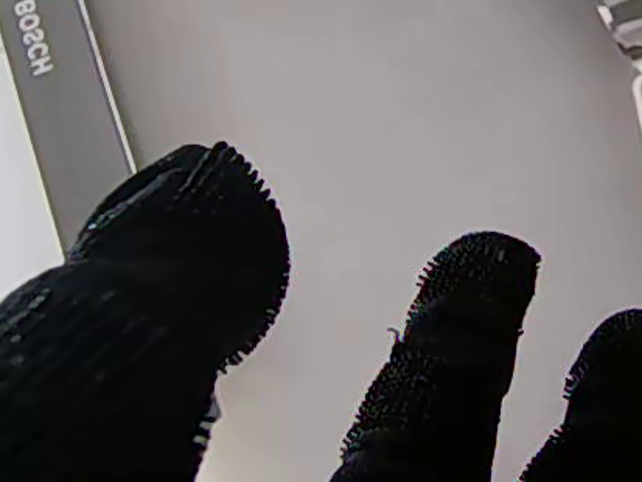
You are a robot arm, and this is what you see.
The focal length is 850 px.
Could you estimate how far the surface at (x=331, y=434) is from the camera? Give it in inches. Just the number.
18.1
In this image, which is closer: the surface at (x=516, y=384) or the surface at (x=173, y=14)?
surface at (x=516, y=384)
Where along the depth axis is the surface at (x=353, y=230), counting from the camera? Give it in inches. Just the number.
19.0
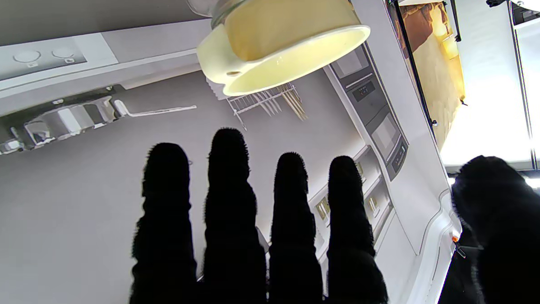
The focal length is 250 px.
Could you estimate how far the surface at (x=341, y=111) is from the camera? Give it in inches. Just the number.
31.3
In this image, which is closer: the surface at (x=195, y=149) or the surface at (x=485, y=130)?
surface at (x=195, y=149)
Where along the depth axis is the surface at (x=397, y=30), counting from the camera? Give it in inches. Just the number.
44.9
